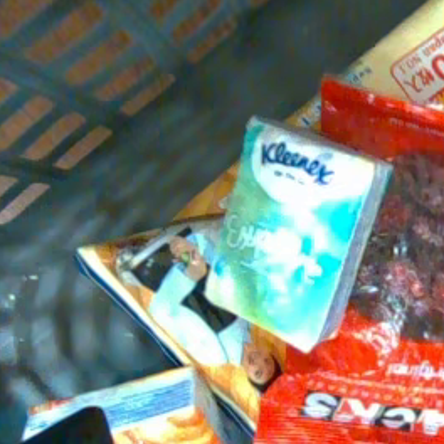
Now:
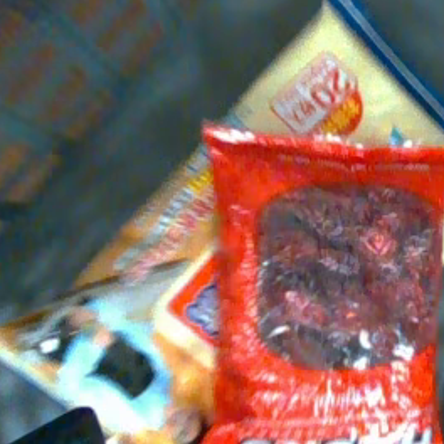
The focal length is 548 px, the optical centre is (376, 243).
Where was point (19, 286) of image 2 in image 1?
[111, 198]
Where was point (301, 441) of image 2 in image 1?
[366, 402]
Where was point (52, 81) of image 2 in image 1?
[193, 1]
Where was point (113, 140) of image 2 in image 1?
[226, 72]
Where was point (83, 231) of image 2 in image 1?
[181, 155]
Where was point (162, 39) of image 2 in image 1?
out of view
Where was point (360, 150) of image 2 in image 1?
out of view
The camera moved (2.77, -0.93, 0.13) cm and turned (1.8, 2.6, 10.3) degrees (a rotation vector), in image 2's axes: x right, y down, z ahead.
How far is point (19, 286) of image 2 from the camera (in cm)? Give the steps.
Same point in image 1: (111, 198)
Lens distortion: too large to triangulate
Estimated depth ≈ 25.0 cm
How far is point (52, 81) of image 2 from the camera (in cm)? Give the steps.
Same point in image 1: (193, 1)
Lens distortion: small
With the camera's turn undone = (193, 1) rotated by (-1.8, -2.6, -10.3) degrees = (128, 56)
Disparity in x = 128 − 52 = 76 px
Pixels from centre = 128 − 376 = -248 px
Depth = (focal length × move right − pixels from centre × move ahead) ÷ disparity = (548 × 2.77 − (-248) × 0.13) ÷ 76 = (1517.96 − (-32.24)) ÷ 76 = 1550.2 ÷ 76 = 20.4 cm
